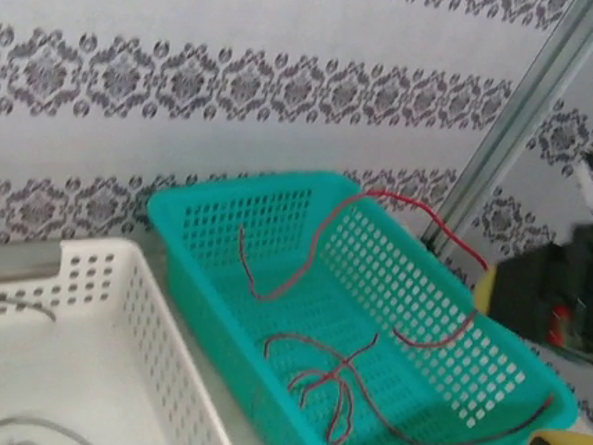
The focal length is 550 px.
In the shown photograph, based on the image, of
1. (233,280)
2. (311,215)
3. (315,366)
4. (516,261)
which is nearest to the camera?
(516,261)

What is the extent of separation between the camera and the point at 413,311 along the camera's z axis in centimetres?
57.9

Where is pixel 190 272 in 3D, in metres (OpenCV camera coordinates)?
(-0.086, 0.040, 0.433)

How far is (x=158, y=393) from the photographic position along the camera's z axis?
0.430 m

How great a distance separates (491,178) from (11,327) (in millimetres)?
625

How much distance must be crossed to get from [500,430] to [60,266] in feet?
1.358

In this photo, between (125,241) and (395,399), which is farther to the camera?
(395,399)

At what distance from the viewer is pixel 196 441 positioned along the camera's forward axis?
1.249ft

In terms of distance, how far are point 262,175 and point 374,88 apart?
0.150 m

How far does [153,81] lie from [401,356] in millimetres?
371

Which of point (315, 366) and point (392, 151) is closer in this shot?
point (315, 366)

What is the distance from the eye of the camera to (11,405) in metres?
0.394

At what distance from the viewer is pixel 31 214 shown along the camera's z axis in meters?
0.476

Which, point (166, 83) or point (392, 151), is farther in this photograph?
point (392, 151)

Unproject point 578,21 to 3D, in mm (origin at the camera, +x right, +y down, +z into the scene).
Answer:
(320, -228, 665)

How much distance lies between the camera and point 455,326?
54.8 centimetres

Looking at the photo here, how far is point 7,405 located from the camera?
39.3 centimetres

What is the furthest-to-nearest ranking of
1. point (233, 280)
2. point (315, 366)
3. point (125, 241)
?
1. point (233, 280)
2. point (315, 366)
3. point (125, 241)

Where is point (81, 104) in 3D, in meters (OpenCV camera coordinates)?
(-0.176, -0.096, 0.436)

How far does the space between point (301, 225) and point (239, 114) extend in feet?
0.557

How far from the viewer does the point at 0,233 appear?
472mm

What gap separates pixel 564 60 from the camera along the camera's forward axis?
0.682 metres

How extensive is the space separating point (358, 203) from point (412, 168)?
0.136 metres
